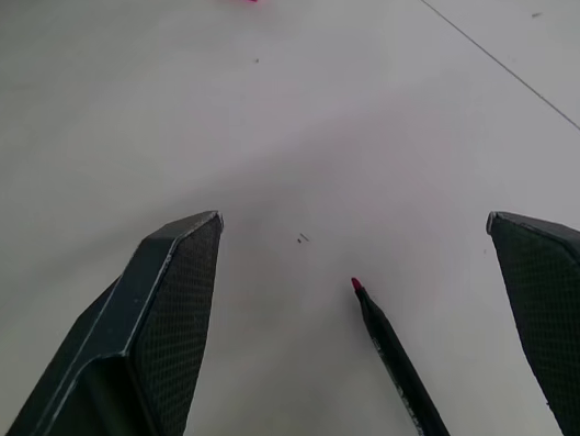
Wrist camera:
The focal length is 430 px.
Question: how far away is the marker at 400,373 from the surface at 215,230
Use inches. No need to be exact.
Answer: 4 in

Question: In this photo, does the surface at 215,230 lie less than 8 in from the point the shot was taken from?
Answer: Yep

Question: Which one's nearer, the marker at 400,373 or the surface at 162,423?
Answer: The surface at 162,423

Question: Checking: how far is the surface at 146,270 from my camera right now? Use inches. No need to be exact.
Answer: 3 in

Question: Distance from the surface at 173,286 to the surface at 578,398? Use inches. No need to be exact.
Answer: 3 in

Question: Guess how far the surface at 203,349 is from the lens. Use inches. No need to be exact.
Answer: 3 in

